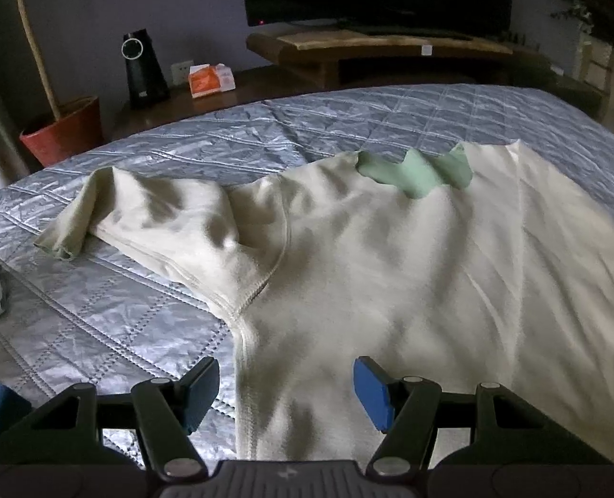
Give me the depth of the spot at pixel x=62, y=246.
238 mm
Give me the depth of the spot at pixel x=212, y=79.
905 mm
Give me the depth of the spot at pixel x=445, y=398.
92 mm
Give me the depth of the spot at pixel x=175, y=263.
211 mm
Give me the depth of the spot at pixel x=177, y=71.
1048 mm
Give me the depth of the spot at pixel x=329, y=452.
136 mm
